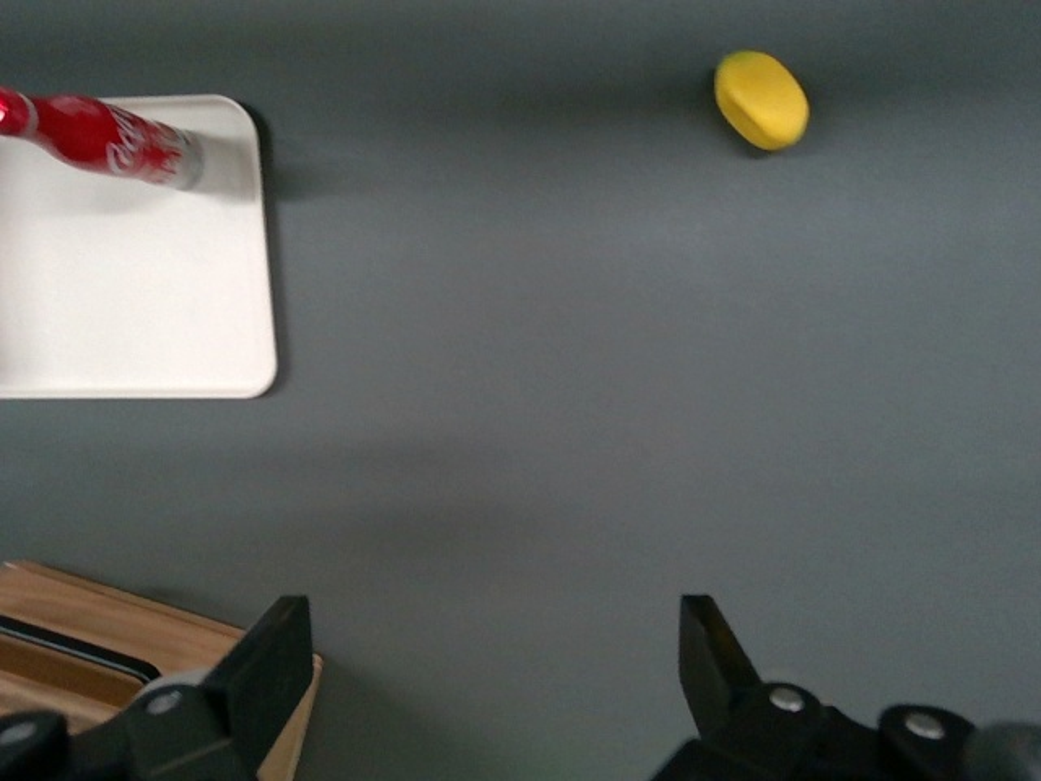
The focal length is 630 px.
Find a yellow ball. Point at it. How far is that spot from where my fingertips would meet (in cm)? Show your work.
Where the fingertips would meet: at (488, 606), depth ~ 15.5 cm
Yellow ball: at (760, 98), depth ~ 47.9 cm
Ahead = object depth - fingertip depth = 47.9 - 15.5 = 32.4 cm
Right of the fingertips ~ 18.9 cm
Down from the fingertips ~ -27.9 cm
Straight-line distance = sqrt(ahead**2 + right**2 + down**2) = sqrt(32.4**2 + 18.9**2 + (-27.9)**2) = 46.7 cm
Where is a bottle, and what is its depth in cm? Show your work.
Location: (95, 137)
Edges: (92, 169), (105, 104)
Span in pixels = sqrt((105 - 92)**2 + (169 - 104)**2) = 66 px
Real span ~ 4.9 cm
Distance from the camera = focal length * real span / span in pixels = 630 * 4.9 / 66 = 46.8 cm
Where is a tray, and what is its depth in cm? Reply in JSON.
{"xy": [135, 283], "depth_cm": 57.9}
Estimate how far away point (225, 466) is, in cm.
60.6
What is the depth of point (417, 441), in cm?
59.1
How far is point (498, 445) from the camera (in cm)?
58.7
